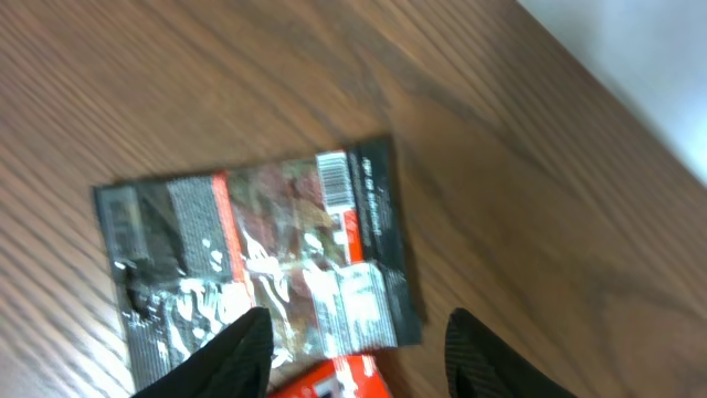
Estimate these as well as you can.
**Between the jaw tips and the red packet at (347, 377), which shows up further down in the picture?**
The red packet at (347, 377).

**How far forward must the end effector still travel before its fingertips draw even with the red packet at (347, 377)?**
6.2cm.

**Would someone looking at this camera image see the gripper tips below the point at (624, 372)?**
No.

